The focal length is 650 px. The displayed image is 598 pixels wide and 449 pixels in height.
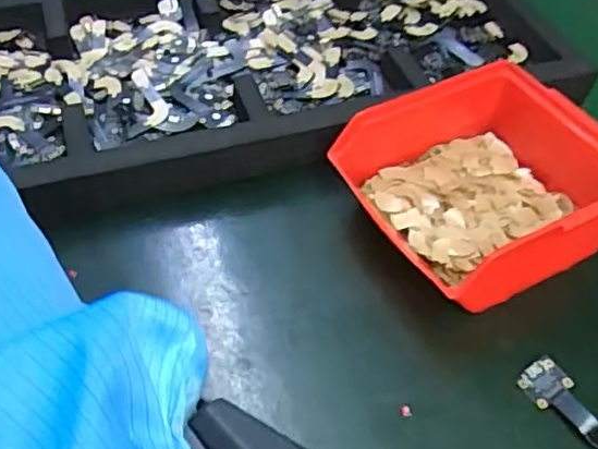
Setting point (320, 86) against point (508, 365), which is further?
point (320, 86)

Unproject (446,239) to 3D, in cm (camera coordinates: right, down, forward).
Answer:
(8.4, 0.8, 38.1)

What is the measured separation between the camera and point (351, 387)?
341mm

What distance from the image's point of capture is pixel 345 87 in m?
0.466

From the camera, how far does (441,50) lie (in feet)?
1.628

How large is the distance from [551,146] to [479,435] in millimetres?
181

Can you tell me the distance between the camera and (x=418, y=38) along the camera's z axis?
503mm

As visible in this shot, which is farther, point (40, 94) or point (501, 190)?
point (40, 94)

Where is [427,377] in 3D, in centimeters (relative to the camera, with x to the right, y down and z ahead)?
(6.7, 8.1, 34.9)

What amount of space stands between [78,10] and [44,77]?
0.084 m

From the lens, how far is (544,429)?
1.077 feet

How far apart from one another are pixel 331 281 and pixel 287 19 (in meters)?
0.234

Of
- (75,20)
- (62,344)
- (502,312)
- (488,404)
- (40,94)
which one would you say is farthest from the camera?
(75,20)

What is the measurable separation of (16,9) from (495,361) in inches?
16.42

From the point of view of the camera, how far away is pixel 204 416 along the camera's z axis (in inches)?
9.30

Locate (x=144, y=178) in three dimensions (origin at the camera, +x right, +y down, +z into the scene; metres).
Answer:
(-0.095, -0.028, 0.395)

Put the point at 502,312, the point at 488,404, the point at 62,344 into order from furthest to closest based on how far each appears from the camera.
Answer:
the point at 502,312 > the point at 488,404 > the point at 62,344

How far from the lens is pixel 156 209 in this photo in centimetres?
40.7

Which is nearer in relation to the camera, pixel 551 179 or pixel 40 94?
pixel 551 179

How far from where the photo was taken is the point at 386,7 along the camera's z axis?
523 millimetres

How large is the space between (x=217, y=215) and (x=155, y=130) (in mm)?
77

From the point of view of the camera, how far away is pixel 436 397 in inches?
13.49

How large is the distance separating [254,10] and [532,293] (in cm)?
30.8
